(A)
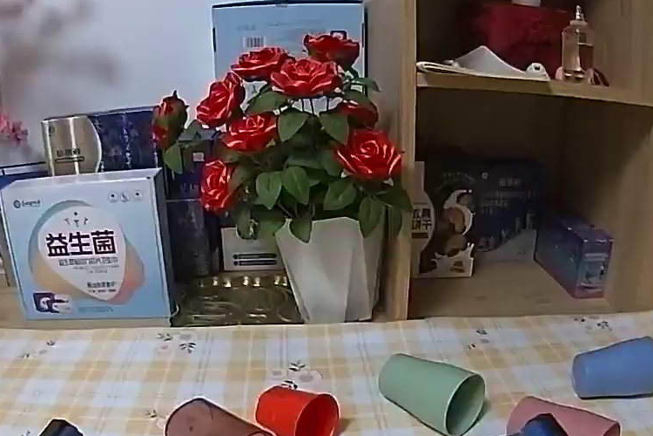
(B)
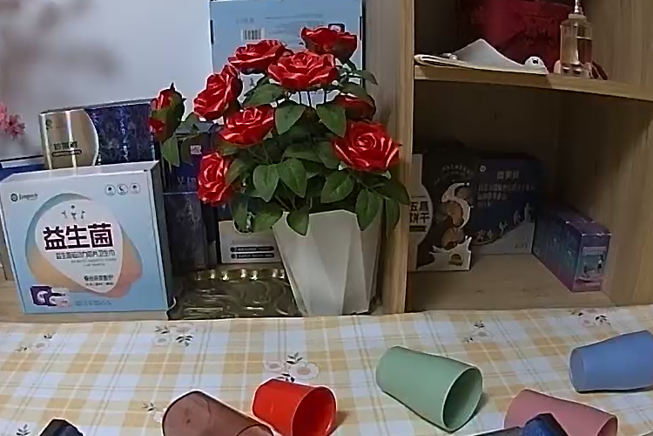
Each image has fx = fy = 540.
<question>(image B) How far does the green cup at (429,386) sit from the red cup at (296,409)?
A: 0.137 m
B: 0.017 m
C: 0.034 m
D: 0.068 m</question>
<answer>A</answer>
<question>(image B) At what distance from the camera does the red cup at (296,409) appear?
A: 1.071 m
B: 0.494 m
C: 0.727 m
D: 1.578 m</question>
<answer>B</answer>
